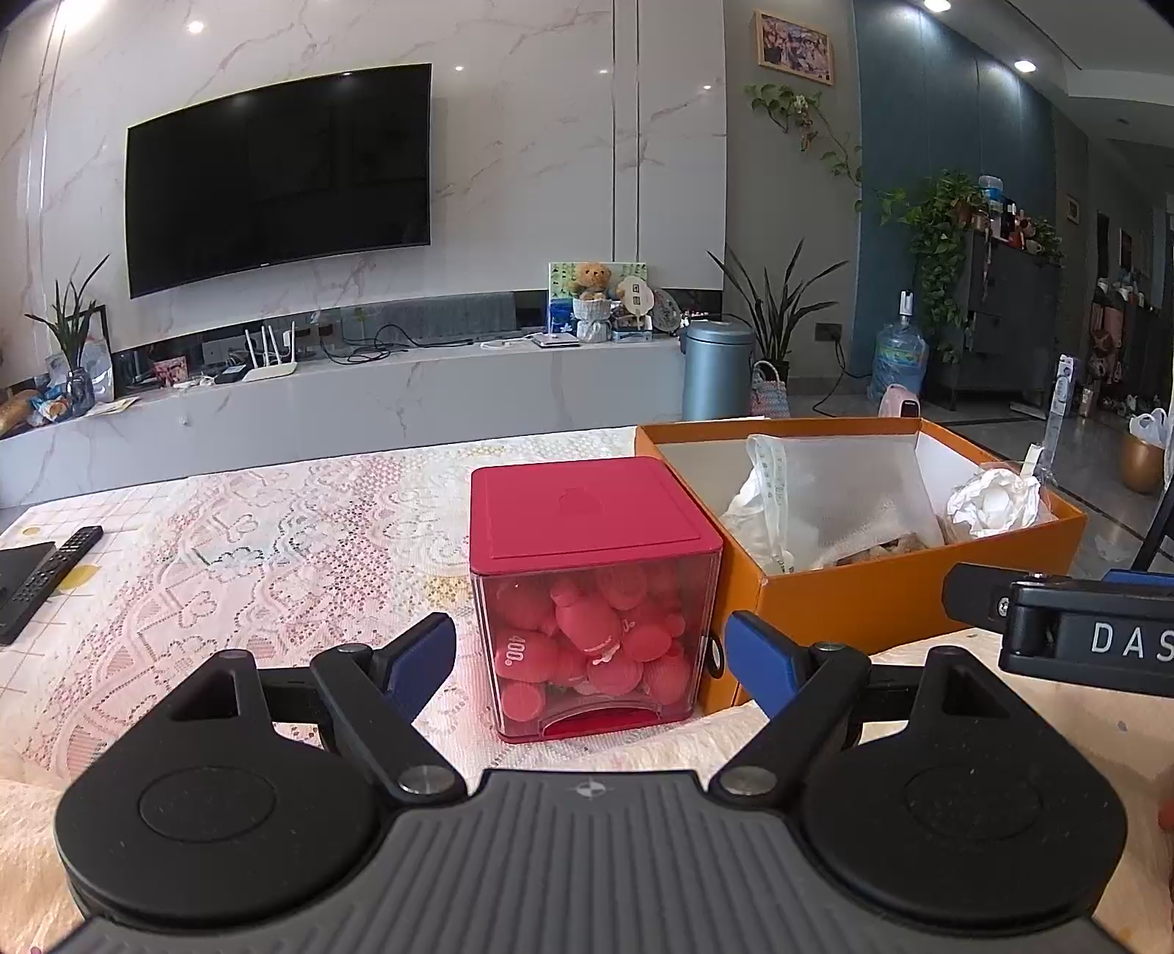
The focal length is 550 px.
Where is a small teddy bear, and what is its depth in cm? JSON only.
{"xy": [593, 276], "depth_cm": 192.9}
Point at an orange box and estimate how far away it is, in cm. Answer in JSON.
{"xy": [878, 604], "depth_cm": 25.2}
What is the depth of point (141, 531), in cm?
48.4
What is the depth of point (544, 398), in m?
1.93
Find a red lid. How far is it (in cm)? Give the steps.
Position in the image: (536, 518)
Opposite edges: (470, 522), (697, 506)
Size in pixels = √((697 − 470)² + (522 − 506)²) = 228 px
True size ≈ 12.0 cm
Distance from the camera = focal length × true size / size in pixels = 550 × 12.0 / 228 = 28.9 cm
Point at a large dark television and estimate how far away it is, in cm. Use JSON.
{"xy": [315, 166], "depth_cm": 147.8}
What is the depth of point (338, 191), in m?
1.54
